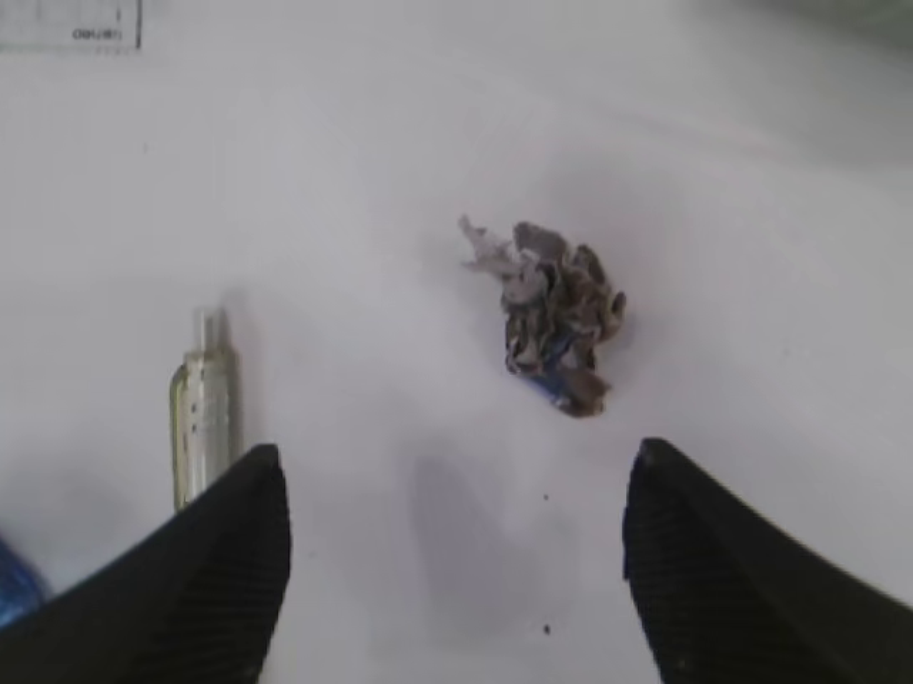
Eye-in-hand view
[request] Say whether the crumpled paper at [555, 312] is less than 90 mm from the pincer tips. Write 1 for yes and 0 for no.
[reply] 1
